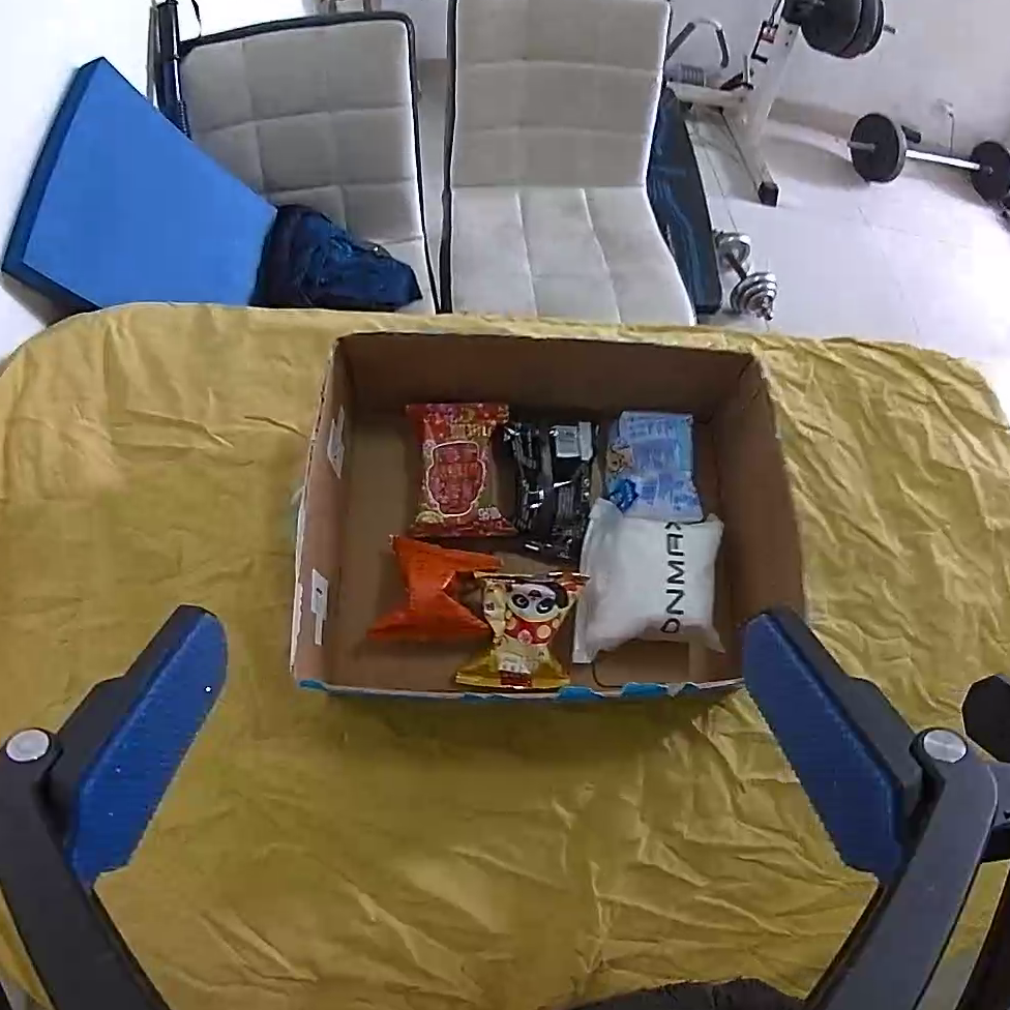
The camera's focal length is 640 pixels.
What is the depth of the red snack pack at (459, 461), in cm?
52.8
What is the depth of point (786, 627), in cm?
10.1
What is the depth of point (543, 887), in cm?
38.3
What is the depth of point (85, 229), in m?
0.603
